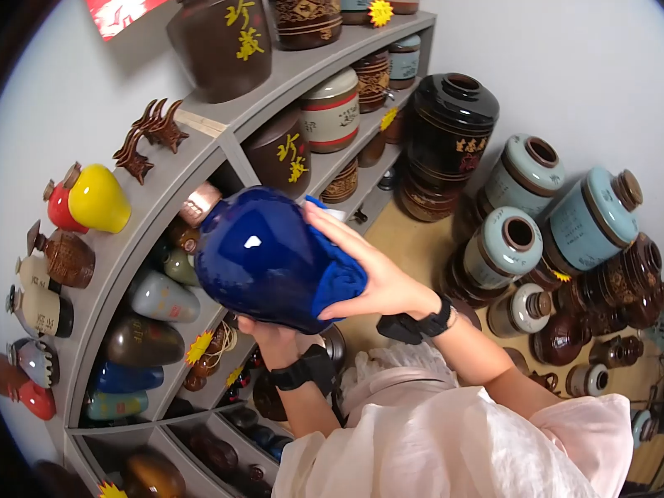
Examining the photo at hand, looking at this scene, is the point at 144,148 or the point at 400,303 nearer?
the point at 400,303

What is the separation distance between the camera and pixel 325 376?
1.078ft

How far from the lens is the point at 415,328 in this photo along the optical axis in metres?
0.299

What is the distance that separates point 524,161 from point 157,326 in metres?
1.409

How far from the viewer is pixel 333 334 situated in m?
0.999

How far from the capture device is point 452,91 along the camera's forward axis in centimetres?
83.3

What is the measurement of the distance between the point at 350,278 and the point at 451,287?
1.066m

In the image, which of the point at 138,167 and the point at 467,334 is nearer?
the point at 467,334

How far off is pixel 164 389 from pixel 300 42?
1.127m

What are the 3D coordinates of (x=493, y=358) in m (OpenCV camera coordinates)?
(0.218, 0.152, 0.274)

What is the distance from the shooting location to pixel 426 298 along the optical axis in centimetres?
27.5

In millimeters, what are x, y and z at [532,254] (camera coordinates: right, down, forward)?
(697, 17, 692)

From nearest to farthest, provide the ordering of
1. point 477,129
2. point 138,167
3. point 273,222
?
point 273,222, point 138,167, point 477,129

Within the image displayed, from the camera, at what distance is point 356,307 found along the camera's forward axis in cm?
25.7

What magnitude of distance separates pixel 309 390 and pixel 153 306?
451 mm

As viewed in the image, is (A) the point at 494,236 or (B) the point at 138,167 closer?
(B) the point at 138,167

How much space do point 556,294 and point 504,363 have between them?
160.6 cm

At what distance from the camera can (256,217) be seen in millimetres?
247

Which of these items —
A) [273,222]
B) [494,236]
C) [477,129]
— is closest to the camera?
[273,222]

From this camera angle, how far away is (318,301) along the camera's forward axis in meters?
0.254

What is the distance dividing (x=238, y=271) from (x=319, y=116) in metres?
0.647

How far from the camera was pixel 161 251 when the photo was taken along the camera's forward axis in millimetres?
605

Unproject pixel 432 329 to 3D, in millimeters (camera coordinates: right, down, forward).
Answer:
(119, 97, 278)
